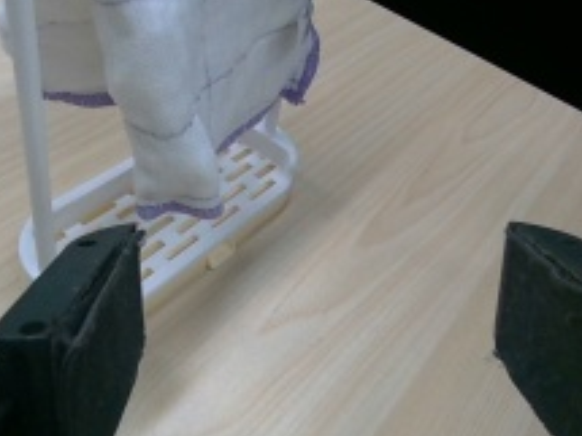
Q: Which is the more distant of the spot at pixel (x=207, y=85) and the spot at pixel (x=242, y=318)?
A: The spot at pixel (x=242, y=318).
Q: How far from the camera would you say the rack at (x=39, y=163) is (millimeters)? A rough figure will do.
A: 204 millimetres.
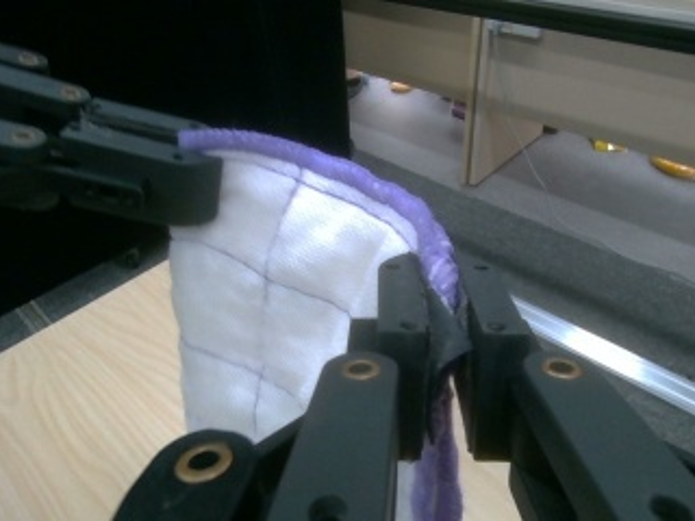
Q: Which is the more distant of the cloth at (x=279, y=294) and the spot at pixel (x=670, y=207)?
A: The spot at pixel (x=670, y=207).
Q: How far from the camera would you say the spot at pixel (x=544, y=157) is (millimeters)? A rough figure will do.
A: 1906 millimetres.
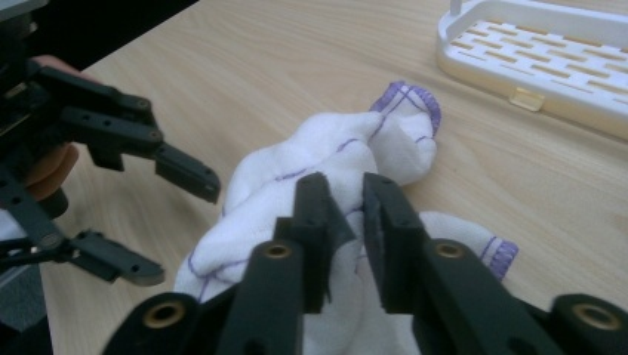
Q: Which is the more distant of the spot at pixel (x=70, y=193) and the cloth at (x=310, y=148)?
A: The spot at pixel (x=70, y=193).
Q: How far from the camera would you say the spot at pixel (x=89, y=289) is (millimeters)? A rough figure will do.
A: 203 millimetres.
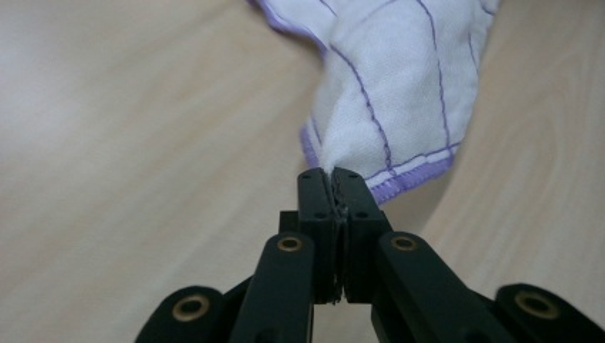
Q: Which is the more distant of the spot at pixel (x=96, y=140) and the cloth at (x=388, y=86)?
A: The spot at pixel (x=96, y=140).
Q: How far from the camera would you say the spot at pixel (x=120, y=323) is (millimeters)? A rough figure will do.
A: 123 millimetres.
